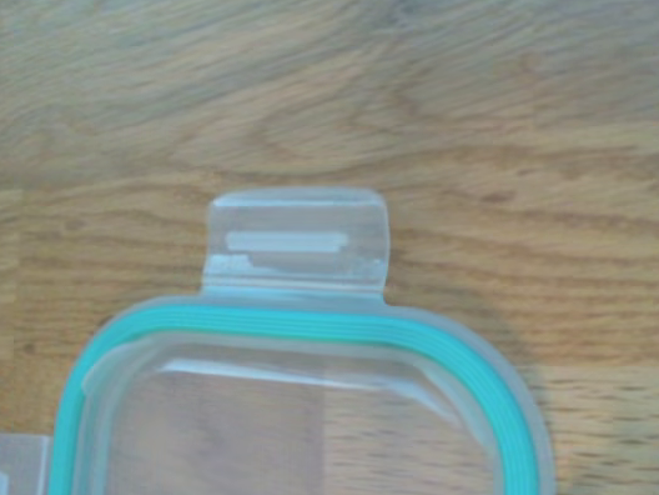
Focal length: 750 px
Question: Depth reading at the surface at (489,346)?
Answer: 16.0 cm.

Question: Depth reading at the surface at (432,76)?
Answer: 17.5 cm.

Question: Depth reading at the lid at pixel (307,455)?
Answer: 17.5 cm.

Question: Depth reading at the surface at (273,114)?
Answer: 19.2 cm.

